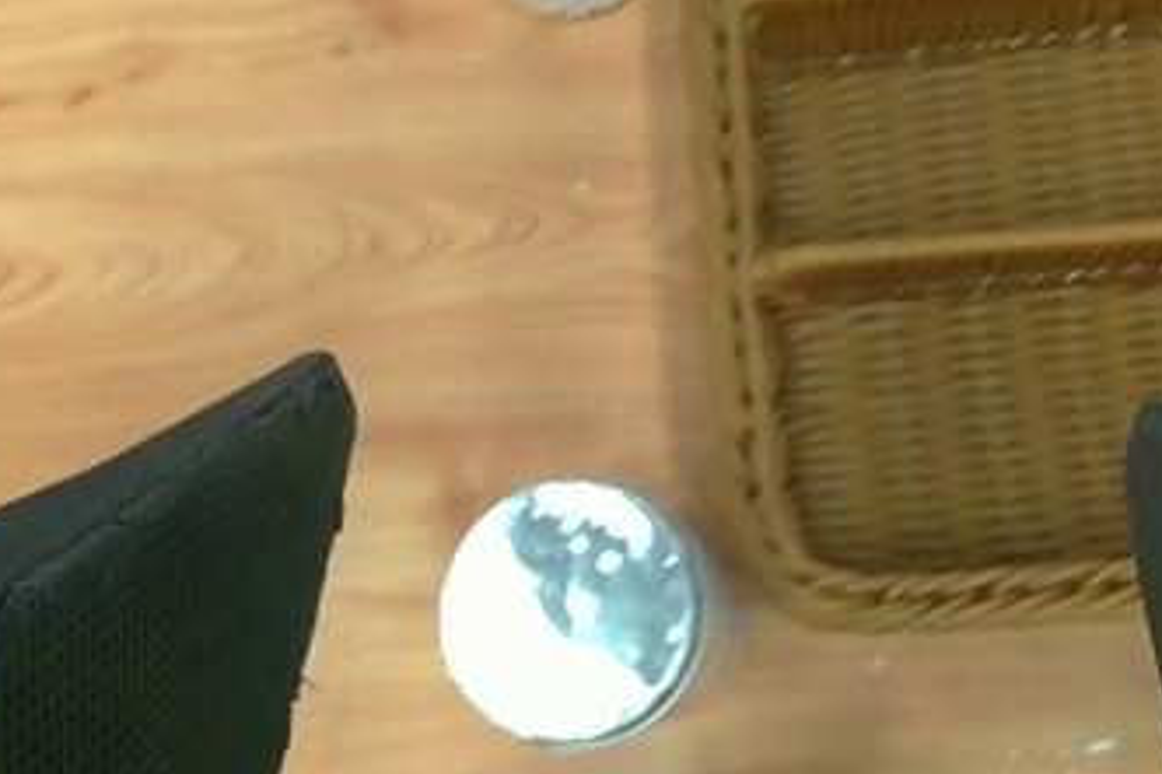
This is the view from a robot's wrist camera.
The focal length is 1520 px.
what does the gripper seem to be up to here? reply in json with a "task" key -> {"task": "probably lining up to grab the round shiny-topped object, maybe to put it in the basket"}
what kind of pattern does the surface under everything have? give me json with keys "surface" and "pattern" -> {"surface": "light brown tabletop or floor", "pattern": "wood grain"}
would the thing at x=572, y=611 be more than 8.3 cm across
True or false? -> False
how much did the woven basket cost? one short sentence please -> there's no way to tell its price from this photo.
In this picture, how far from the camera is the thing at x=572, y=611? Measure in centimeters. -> The distance from the camera to the thing at x=572, y=611 is 32.9 cm.
